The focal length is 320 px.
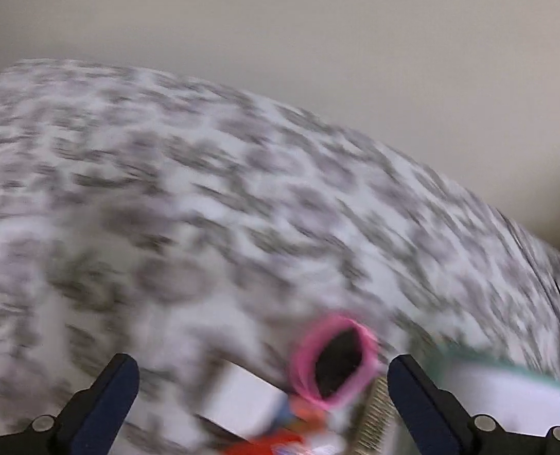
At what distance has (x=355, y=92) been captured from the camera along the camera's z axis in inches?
17.01

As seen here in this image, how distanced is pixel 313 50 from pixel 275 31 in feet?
0.204

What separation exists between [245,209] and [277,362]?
15.0 centimetres

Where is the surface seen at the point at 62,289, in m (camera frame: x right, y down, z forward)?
(-0.184, 0.047, 0.218)

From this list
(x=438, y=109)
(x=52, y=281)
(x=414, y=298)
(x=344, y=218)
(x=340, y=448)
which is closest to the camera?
(x=340, y=448)

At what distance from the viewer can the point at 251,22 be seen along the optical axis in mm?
400

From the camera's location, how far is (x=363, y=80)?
418 millimetres

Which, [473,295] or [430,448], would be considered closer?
[430,448]

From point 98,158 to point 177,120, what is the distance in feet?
0.382

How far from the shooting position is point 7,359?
6.57 inches

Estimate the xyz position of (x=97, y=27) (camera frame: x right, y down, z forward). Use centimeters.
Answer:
(-32.8, -39.5, 43.5)

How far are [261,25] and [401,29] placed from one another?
0.198 m

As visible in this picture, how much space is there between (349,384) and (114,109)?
43.6 centimetres

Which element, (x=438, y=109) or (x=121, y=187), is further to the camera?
(x=438, y=109)

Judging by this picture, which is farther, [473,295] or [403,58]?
[403,58]

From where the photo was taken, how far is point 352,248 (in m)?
0.311

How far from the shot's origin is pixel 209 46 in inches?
17.27

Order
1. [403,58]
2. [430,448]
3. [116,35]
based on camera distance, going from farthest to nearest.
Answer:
1. [116,35]
2. [403,58]
3. [430,448]

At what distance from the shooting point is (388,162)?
0.426 m

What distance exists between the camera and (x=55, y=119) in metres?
0.353

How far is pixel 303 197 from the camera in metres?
0.341

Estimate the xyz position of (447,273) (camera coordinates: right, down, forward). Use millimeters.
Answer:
(192, 46, 324)

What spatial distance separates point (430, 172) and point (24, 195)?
21.30 inches
